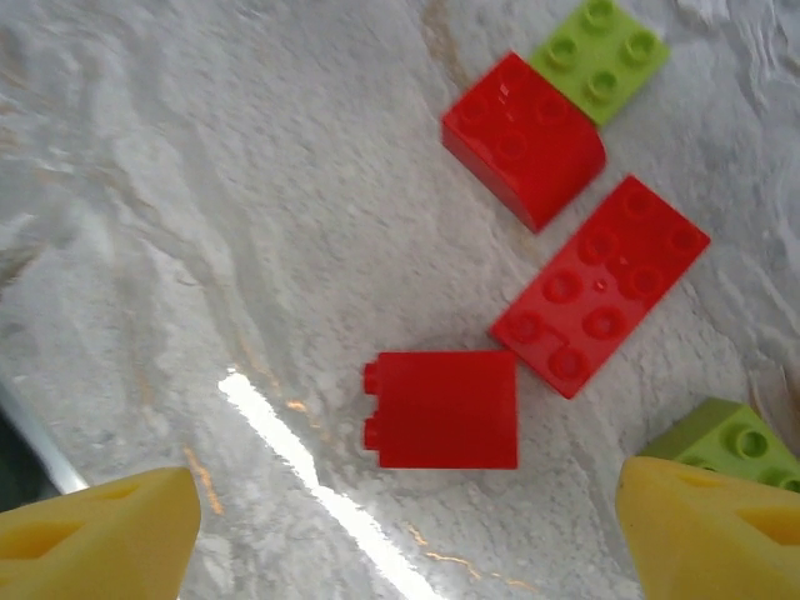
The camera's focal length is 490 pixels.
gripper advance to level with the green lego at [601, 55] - 10 centimetres
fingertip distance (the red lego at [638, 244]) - 10 centimetres
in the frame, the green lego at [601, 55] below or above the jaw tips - above
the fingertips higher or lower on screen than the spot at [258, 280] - lower
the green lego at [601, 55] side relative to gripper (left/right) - right
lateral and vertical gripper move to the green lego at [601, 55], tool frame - 6 centimetres to the right; 8 centimetres up
